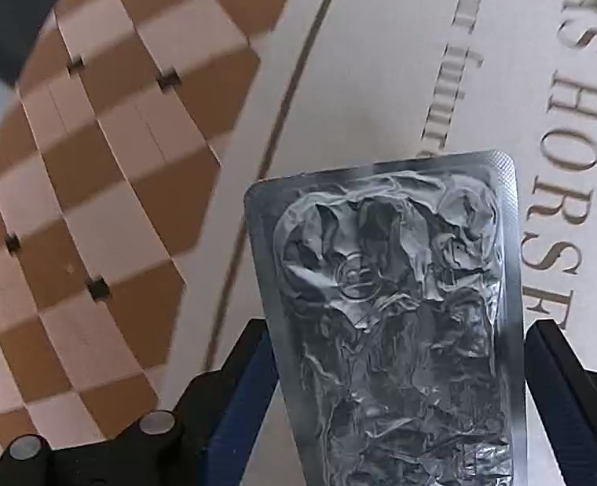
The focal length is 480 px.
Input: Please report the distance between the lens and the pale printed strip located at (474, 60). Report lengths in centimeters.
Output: Approximately 21.9 cm.
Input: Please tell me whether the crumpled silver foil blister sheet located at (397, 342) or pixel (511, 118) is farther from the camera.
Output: The farther one is pixel (511, 118).
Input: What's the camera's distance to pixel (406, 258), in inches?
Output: 4.5 in.
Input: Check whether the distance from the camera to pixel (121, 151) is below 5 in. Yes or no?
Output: No
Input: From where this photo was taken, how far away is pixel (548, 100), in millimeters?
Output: Looks like 205 mm.
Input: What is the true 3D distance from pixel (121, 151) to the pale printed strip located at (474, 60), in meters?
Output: Close to 0.207 m.
